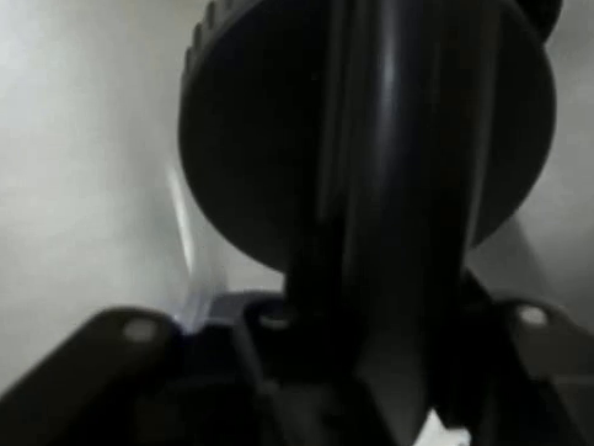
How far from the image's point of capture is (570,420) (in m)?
0.105

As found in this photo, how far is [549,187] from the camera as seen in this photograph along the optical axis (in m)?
0.604

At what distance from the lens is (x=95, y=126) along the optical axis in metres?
0.517

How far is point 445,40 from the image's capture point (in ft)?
0.420

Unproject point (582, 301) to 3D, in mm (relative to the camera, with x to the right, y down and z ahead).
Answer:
(203, 56, 685)

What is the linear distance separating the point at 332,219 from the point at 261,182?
24mm

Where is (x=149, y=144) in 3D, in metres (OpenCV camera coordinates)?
(-0.089, -0.047, 0.531)

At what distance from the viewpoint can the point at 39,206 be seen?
1.803 ft

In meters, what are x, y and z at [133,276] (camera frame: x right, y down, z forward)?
(-0.111, 0.036, 0.602)

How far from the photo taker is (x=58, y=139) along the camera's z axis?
0.519 metres

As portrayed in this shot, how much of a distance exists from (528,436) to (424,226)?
0.032m

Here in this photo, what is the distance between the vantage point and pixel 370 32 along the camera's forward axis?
130 millimetres

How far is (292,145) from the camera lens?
158mm

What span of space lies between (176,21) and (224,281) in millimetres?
203

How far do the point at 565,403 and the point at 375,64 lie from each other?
0.052 metres

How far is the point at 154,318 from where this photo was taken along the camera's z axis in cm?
12.5

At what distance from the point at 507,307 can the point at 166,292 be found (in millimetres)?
493
